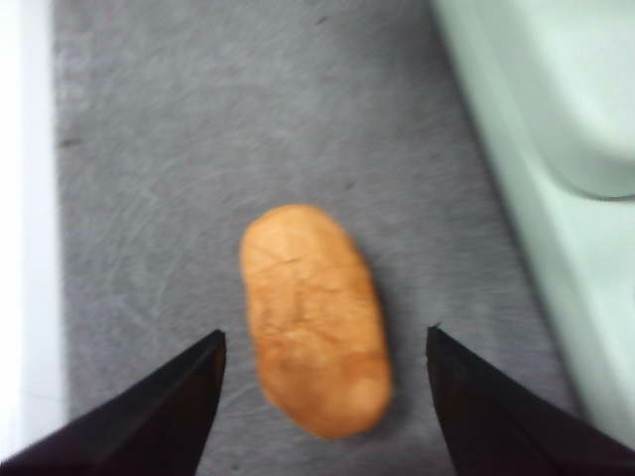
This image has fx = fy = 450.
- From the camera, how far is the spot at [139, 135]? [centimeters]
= 23.5
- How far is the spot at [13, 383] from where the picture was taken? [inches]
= 7.5
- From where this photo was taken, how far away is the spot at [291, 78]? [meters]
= 0.254
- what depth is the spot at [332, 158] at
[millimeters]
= 238
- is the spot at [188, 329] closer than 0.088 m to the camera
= no
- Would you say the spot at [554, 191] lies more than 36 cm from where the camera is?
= no
